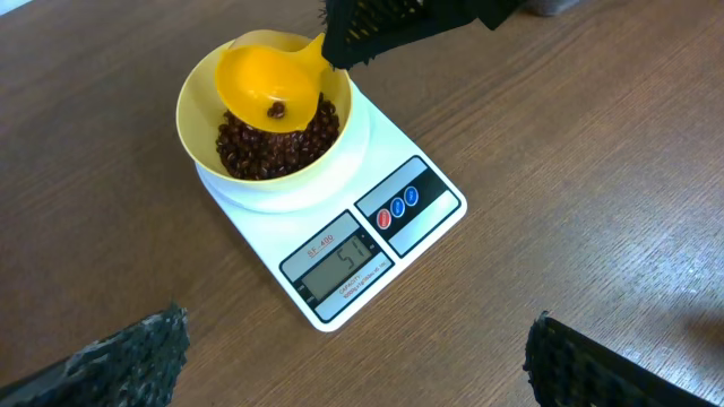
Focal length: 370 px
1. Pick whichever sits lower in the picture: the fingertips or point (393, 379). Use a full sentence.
In the picture, point (393, 379) appears lower than the fingertips.
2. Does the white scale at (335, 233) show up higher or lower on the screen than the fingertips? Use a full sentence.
The white scale at (335, 233) is higher in the photo.
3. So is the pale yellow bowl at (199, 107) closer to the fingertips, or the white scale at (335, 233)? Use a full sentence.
Out of the pale yellow bowl and the white scale, the TCP is closer to the white scale.
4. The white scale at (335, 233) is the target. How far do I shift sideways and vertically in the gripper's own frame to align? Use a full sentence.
The sideways and vertical offset from the gripper's axis to the white scale at (335, 233) is 2.0 centimetres left and 7.0 centimetres down.
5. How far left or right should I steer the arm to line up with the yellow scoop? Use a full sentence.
The TCP must translate sideways to align with the yellow scoop, by 5.9 centimetres left.
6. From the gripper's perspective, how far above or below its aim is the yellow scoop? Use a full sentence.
In the wrist camera image, the vertical offset of the yellow scoop from the gripper's pointing line is 4.4 centimetres up.
